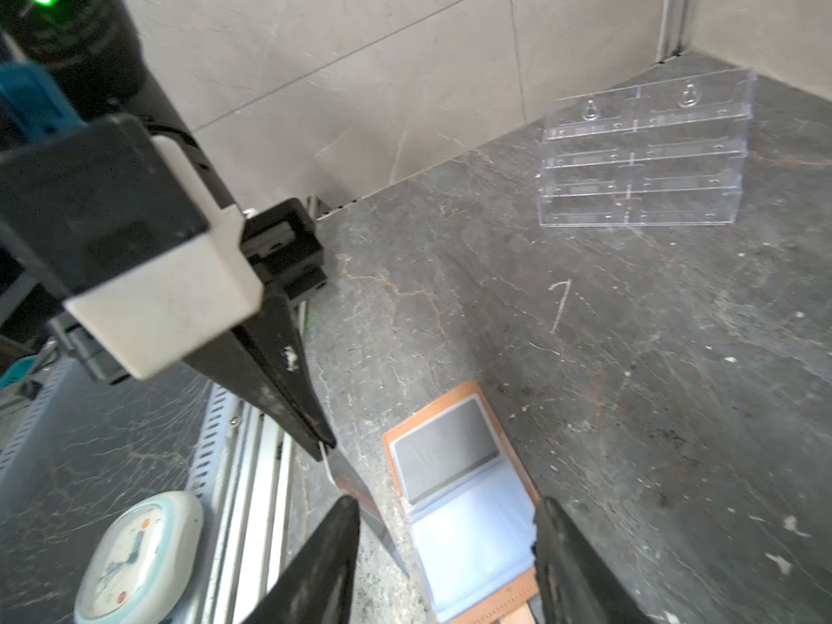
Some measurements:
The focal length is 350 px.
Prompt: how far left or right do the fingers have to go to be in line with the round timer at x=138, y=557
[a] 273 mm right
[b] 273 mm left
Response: b

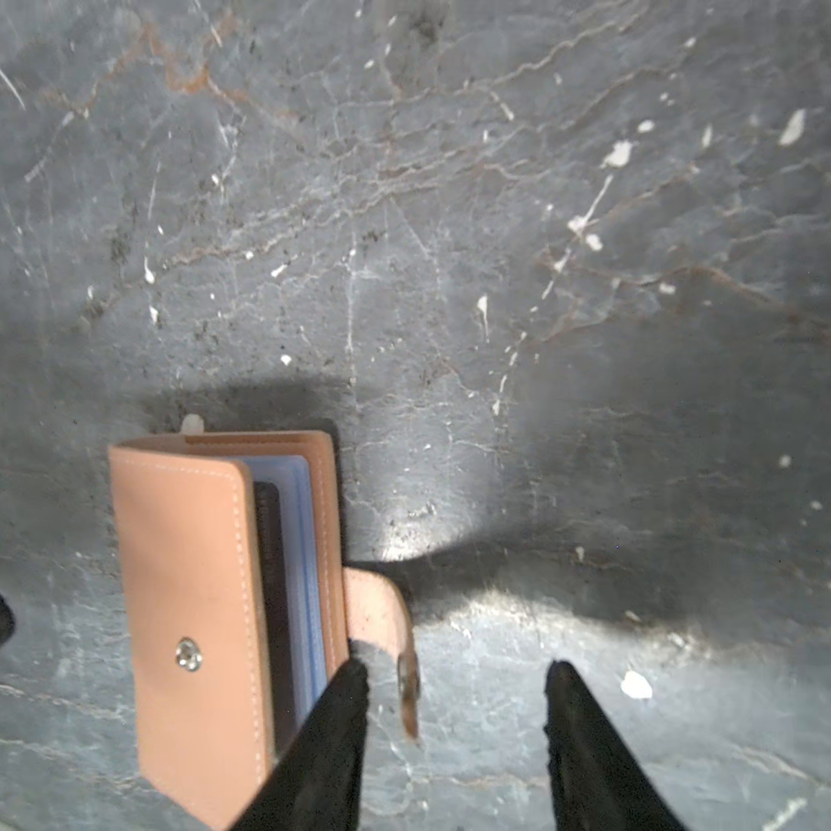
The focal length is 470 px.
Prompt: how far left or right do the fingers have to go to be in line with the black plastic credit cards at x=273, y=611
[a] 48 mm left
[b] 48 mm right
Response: a

